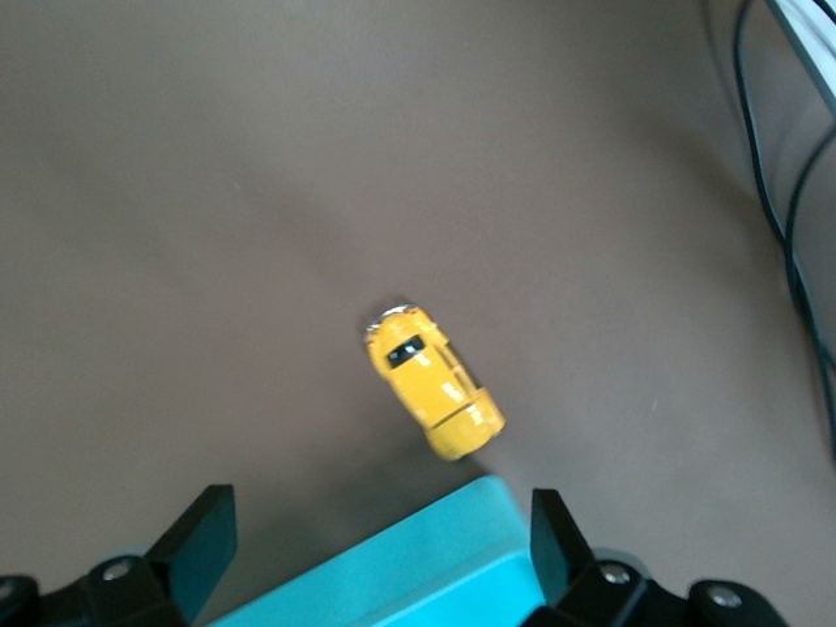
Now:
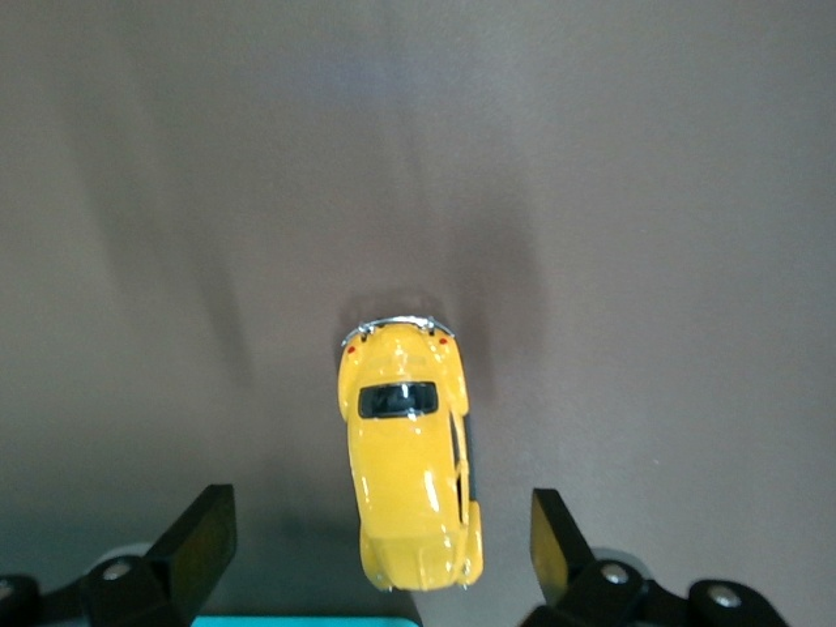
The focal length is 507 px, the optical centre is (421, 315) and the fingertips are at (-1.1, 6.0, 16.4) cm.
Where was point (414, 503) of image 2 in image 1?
[446, 404]
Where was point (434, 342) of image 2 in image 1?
[409, 315]
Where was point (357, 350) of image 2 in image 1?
[373, 340]
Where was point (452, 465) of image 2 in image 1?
[450, 370]
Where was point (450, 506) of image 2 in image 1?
[464, 394]
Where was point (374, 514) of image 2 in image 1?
[427, 419]
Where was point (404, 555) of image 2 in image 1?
[451, 430]
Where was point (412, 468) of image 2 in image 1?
[431, 380]
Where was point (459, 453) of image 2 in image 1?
[451, 363]
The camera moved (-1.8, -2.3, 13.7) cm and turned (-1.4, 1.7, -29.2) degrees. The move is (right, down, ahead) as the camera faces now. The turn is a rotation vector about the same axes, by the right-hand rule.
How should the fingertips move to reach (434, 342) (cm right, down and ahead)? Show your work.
Same point in image 1: (409, 315)
Lens distortion: small
Without the rotation = (409, 315) rotated by (1.4, -1.7, 29.2) degrees = (399, 294)
Parallax in y = 294 − 342 = -48 px
Pixels from centre = 294 − 315 = -21 px
Depth = (focal length × move down − pixels from centre × move ahead) ÷ parallax = (507 × (-2.3) − (-21) × 13.7) ÷ (-48) = (-1166.1 − (-287.7)) ÷ (-48) = -878.4 ÷ (-48) = 18.3 cm
Right of the camera = (x − centre x) × depth ÷ focal length = (434 − 421) × 18.3 ÷ 507 = 0.5 cm
Down from the camera = (y − centre y) × depth ÷ focal length = (342 − 315) × 18.3 ÷ 507 = 1.0 cm
From the fingertips = (right, down, depth) − fingertips = (0.5, 1.0, 18.3) − (-1.1, 6.0, 16.4) = (1.6, -5.0, 1.9) cm
Between the fingers? no
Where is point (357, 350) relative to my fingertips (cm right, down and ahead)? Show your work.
Same point in image 1: (373, 340)
Lens distortion: small
Without the rotation = (373, 340) rotated by (1.4, -1.7, 29.2) degrees = (355, 298)
Parallax in y = 298 − 350 = -52 px
Pixels from centre = 298 − 315 = -17 px
Depth = (focal length × move down − pixels from centre × move ahead) ÷ parallax = (507 × (-2.3) − (-17) × 13.7) ÷ (-52) = (-1166.1 − (-232.9)) ÷ (-52) = -933.2 ÷ (-52) = 17.9 cm
Right of the camera = (x − centre x) × depth ÷ focal length = (357 − 421) × 17.9 ÷ 507 = -2.3 cm
Down from the camera = (y − centre y) × depth ÷ focal length = (350 − 315) × 17.9 ÷ 507 = 1.2 cm
From the fingertips = (right, down, depth) − fingertips = (-2.3, 1.2, 17.9) − (-1.1, 6.0, 16.4) = (-1.2, -4.8, 1.5) cm
Between the fingers? no
